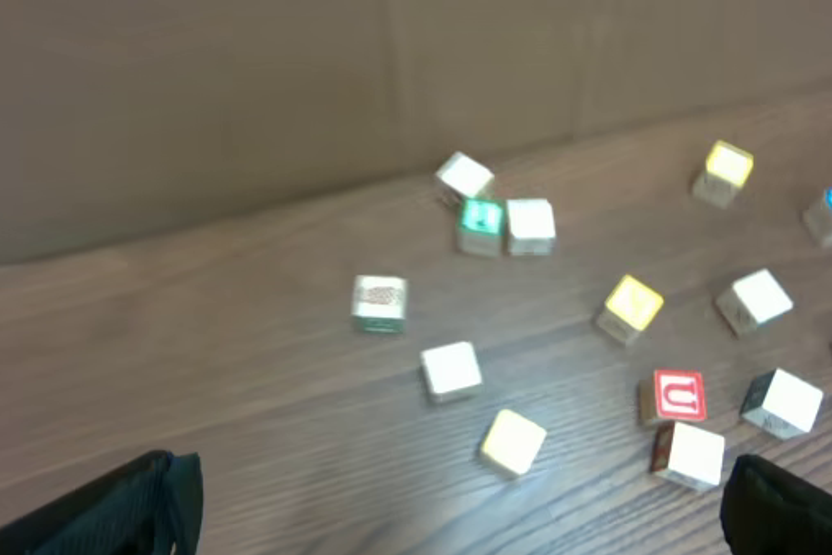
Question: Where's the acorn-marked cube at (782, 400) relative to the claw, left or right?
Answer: Right

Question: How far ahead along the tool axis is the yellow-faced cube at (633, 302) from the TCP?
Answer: 25.0 centimeters

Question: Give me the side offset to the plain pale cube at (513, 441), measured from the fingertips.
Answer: Right by 4.2 centimeters

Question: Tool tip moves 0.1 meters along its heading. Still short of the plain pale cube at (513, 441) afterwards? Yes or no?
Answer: Yes

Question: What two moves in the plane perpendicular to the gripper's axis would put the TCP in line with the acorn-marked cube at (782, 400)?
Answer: Right by 21.2 centimeters, down by 13.2 centimeters

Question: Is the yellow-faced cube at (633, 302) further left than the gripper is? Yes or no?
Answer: No

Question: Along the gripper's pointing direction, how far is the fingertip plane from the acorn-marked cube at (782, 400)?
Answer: 19.8 centimeters

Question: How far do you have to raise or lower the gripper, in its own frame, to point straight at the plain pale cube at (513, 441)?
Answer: Down by 14.7 centimeters

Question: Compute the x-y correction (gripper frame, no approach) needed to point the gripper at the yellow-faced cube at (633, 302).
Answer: Right by 12.8 centimeters, down by 8.9 centimeters

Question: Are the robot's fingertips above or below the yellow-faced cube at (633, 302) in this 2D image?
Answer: Below

